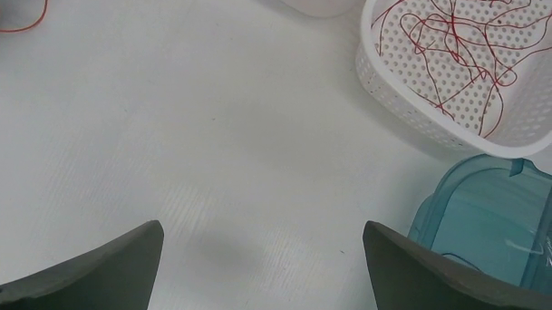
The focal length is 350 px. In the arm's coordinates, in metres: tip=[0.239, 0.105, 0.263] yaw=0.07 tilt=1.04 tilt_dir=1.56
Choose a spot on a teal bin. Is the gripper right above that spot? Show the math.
Teal bin: at (486, 218)
Where the gripper would land: (234, 241)
Gap right in the image ≈ 0.311 m
Gap up in the image ≈ 0.026 m
Image right, in the arm's axes = (cos(yaw), sin(yaw)) = (cos(0.07), sin(0.07)) = (0.998, 0.070)
Image up, in the arm's axes = (-sin(yaw), cos(yaw)) = (-0.070, 0.998)
Move = gap right · image right + gap up · image up = 0.311 · (0.998, 0.070) + 0.026 · (-0.070, 0.998) = (0.309, 0.048) m
Goal = tip + move = (0.239, 0.105) + (0.309, 0.048) = (0.548, 0.153) m
Length of the move = √(0.309² + 0.048²) = 0.313 m
Lined up (within 0.02 m)? 0.313 ≥ 0.02, so no
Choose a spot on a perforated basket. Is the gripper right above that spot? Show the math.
Perforated basket: at (518, 126)
Where the gripper would land: (234, 241)
Gap right in the image ≈ 0.321 m
Gap up in the image ≈ 0.128 m
Image right, in the arm's axes = (cos(yaw), sin(yaw)) = (cos(0.07), sin(0.07)) = (0.998, 0.070)
Image up, in the arm's axes = (-sin(yaw), cos(yaw)) = (-0.070, 0.998)
Move = gap right · image right + gap up · image up = 0.321 · (0.998, 0.070) + 0.128 · (-0.070, 0.998) = (0.311, 0.150) m
Goal = tip + move = (0.239, 0.105) + (0.311, 0.150) = (0.550, 0.255) m
Length of the move = √(0.311² + 0.150²) = 0.345 m
Lined up (within 0.02 m)? 0.345 ≥ 0.02, so no
